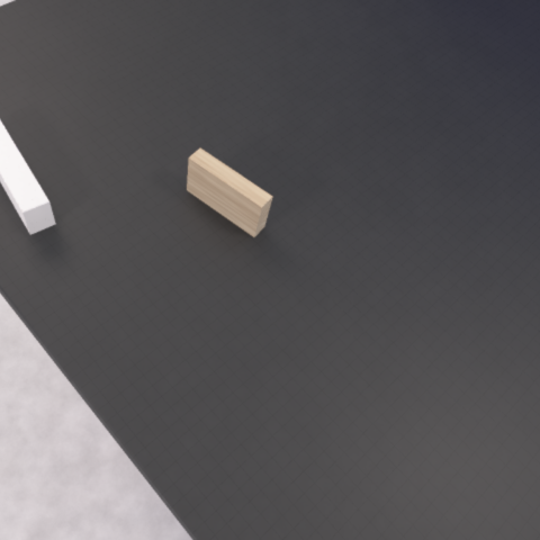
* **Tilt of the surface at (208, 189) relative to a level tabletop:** 90°
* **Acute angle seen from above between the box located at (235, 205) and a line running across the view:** 36°
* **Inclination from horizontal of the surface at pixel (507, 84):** 0°
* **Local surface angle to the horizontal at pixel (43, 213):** 90°
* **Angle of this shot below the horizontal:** 58°
